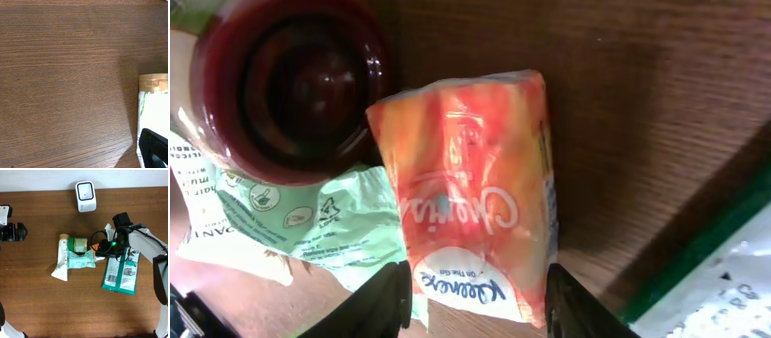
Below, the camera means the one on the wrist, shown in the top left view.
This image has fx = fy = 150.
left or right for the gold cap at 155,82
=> right
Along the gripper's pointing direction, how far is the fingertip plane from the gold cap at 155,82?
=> ~14.4 cm
